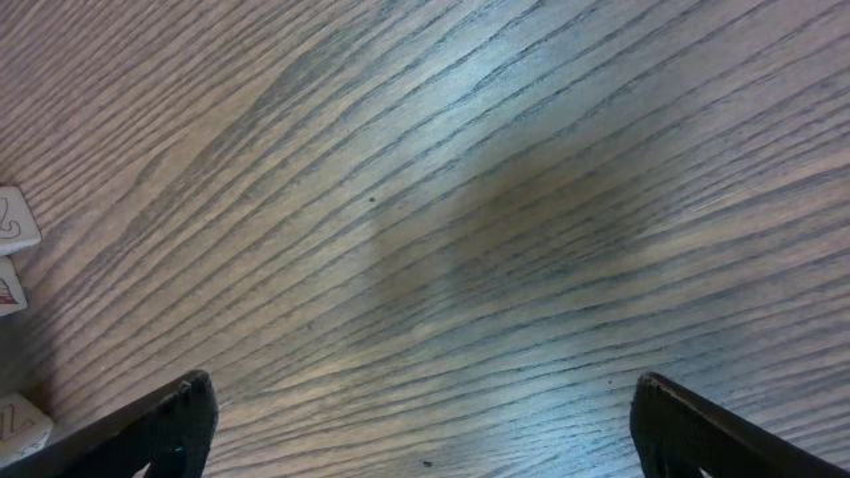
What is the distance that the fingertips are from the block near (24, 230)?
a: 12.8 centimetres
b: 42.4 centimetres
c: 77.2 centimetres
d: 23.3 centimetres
d
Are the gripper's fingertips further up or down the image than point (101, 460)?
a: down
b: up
b
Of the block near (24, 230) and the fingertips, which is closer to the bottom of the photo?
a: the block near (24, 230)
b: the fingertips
b
